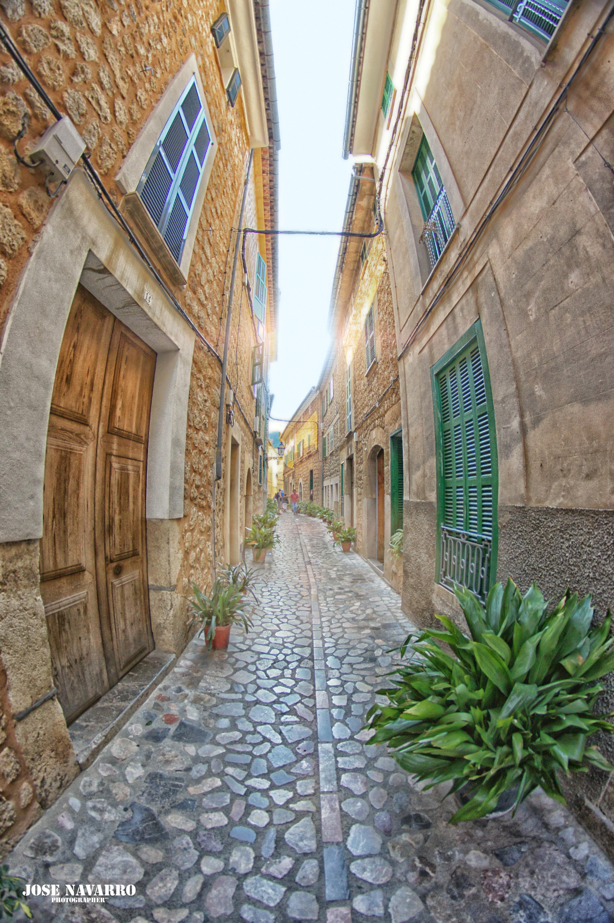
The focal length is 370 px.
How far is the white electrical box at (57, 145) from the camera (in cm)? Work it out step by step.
Opposite edges: (32, 161), (71, 122)
Real span ≈ 27.3 cm
Span in the image = √((71 - 32)² + (161 - 122)²) = 55 px
Distance from the camera = focal length · real span / span in the image = 370 · 27.3 / 55 = 183.7 cm
